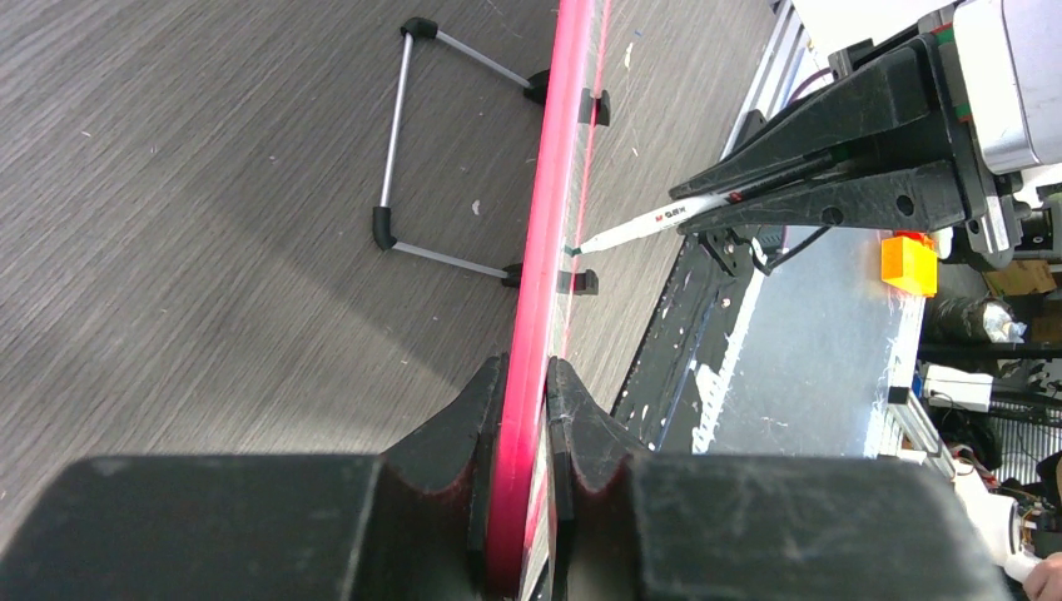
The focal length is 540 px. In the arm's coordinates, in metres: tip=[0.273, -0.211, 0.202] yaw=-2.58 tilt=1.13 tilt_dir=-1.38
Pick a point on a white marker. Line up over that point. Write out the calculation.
White marker: pixel (669, 215)
Going straight down, the gripper lands at: (319, 372)
Error right in the image ≈ 0.117 m
Error up in the image ≈ 0.074 m
Image right, in the arm's axes = (cos(yaw), sin(yaw)) = (cos(-2.58), sin(-2.58)) = (-0.846, -0.533)
Image up, in the arm's axes = (-sin(yaw), cos(yaw)) = (0.533, -0.846)
Move = error right × image right + error up × image up = 0.117 × (-0.846, -0.533) + 0.074 × (0.533, -0.846) = (-0.060, -0.125) m
New position = tip + move = (0.273, -0.211) + (-0.060, -0.125) = (0.213, -0.336) m
Length of the move = √((-0.060)² + (-0.125)²) = 0.139 m
Lined up before moving (within 0.02 m)? 0.139 ≥ 0.02, so no
